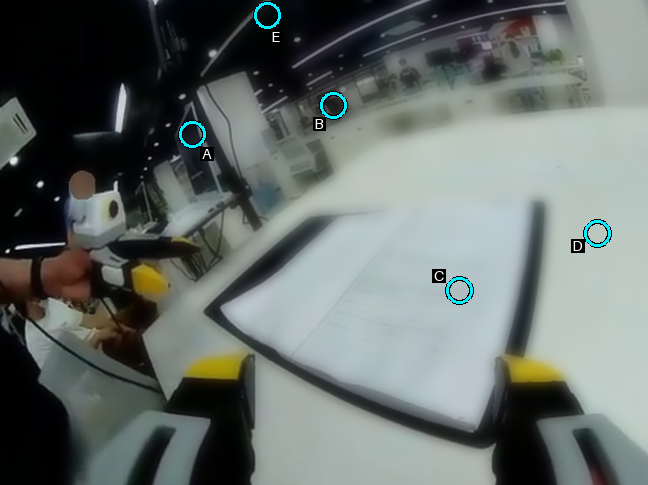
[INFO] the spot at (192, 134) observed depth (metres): 0.62
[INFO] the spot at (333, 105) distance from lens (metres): 4.68
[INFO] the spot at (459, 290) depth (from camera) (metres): 0.24
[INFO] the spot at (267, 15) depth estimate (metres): 3.10
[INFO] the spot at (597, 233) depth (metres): 0.20
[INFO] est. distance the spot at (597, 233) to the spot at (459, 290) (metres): 0.18
